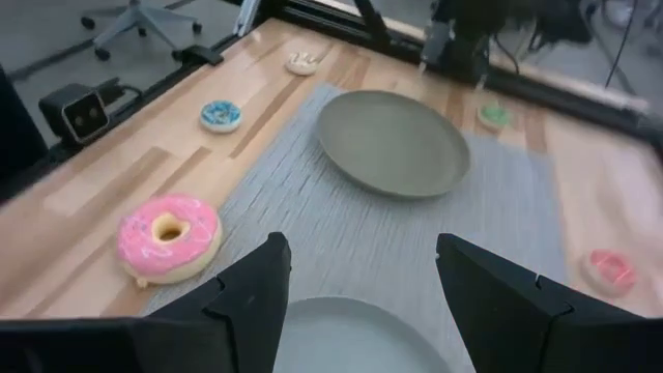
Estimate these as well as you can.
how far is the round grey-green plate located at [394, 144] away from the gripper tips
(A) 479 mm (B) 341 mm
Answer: (B)
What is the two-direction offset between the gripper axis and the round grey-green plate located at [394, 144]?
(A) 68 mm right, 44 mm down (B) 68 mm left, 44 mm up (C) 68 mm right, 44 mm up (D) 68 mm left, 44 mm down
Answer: (A)
